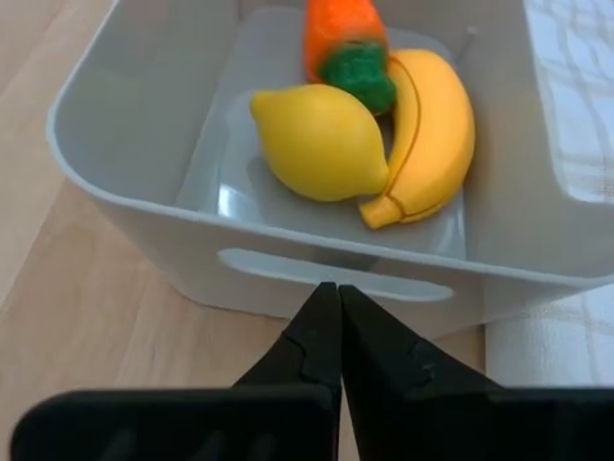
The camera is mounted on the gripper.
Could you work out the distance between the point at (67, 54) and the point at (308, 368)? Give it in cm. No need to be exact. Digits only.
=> 21
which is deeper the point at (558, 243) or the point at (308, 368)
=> point at (558, 243)
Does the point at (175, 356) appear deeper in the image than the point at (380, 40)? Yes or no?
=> No
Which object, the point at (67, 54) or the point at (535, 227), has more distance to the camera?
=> point at (67, 54)
